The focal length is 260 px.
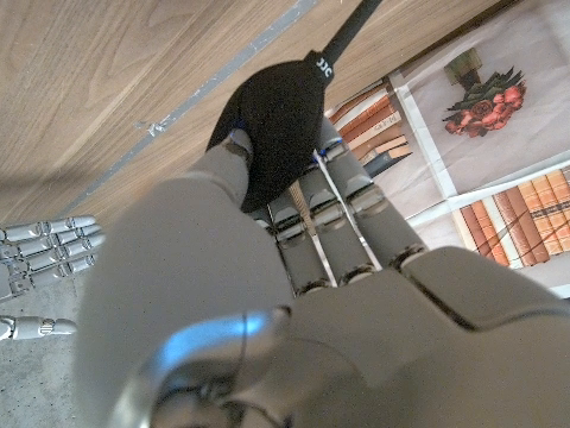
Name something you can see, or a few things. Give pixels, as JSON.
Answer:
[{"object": "black rubber bulb air blower", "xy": [279, 113]}]

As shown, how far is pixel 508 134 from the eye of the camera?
0.38 meters

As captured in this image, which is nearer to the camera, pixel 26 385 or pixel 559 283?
pixel 559 283

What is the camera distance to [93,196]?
20.80 inches

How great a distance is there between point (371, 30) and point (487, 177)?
0.829ft

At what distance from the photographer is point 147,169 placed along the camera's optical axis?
49.5 cm

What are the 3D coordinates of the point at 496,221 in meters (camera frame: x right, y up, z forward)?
(0.308, -0.011, 0.391)

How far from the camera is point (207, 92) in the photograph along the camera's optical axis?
0.34m

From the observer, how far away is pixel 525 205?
1.223 feet

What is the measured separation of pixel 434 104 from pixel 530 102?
0.368 ft

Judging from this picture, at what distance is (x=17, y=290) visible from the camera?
0.32 metres

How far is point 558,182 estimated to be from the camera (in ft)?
1.16

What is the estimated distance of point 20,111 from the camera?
263 mm

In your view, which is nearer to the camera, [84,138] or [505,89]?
[84,138]

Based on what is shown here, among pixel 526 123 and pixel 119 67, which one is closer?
pixel 119 67

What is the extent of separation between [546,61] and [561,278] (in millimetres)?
261

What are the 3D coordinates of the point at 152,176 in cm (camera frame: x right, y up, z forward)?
(-27.1, 7.0, 53.5)

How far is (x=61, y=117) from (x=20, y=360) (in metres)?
0.68
